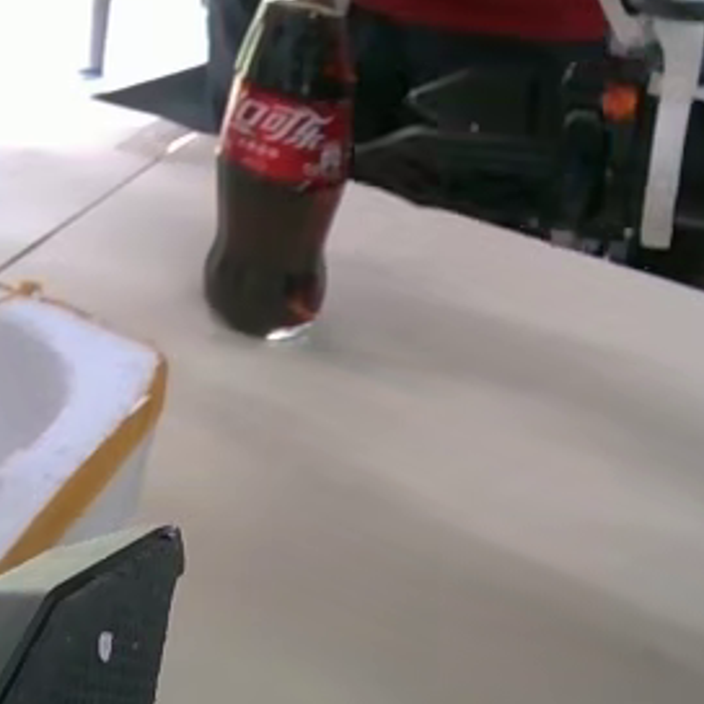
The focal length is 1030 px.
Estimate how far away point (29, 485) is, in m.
0.216
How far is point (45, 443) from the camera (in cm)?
22.7
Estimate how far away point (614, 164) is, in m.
0.367
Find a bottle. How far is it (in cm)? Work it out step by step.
Pixel: (286, 141)
Endpoints: (229, 106), (351, 130)
Apparent size = sqrt((351 - 229)^2 + (130 - 106)^2) = 124 px
Actual size: about 5.2 cm
Distance = focal length * actual size / apparent size = 1030 * 5.2 / 124 = 43.2 cm
